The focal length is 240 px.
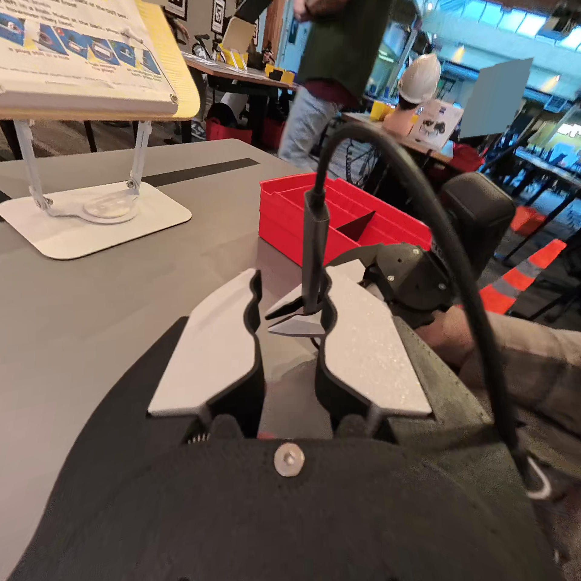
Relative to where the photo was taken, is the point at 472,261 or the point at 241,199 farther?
the point at 241,199

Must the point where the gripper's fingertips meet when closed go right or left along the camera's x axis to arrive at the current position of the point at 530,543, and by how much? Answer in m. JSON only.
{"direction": "right", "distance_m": 0.041}

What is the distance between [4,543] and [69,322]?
0.176 m

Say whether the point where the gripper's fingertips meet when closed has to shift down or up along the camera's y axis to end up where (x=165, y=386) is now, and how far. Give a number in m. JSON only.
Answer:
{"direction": "down", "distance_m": 0.037}

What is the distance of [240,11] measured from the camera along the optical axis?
1.914 m

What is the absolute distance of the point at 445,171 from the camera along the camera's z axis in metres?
2.051

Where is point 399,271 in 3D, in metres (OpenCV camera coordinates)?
(0.097, -0.016, 0.216)

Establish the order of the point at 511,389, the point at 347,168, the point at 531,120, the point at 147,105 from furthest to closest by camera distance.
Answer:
the point at 531,120 → the point at 347,168 → the point at 147,105 → the point at 511,389

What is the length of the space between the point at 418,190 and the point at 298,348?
0.278 m

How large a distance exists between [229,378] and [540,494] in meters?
0.329

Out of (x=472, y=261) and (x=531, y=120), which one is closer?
(x=472, y=261)

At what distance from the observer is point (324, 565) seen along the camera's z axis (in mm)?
37

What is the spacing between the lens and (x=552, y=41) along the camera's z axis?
4.337 meters

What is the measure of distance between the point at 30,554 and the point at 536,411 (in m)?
0.345

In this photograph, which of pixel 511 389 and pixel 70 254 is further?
pixel 70 254

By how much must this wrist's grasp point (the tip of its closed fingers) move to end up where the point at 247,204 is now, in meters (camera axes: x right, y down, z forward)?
(-0.099, -0.185, 0.412)

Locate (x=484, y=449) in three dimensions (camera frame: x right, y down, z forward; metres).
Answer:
(0.043, 0.035, 0.054)

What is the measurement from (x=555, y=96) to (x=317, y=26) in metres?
6.308

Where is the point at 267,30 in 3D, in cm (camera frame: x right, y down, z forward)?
(-34.0, -376.2, 353.0)

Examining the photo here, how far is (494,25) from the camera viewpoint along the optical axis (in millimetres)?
4609

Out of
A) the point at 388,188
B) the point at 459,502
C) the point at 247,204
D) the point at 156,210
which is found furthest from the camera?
the point at 388,188

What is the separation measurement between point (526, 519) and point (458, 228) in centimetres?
15.5

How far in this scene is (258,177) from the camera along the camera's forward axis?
688 millimetres

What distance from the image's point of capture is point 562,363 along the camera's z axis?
8.54 inches

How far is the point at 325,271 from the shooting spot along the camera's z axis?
0.120 metres

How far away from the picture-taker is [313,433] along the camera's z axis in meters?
0.249

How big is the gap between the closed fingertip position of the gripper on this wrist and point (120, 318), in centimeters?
24.6
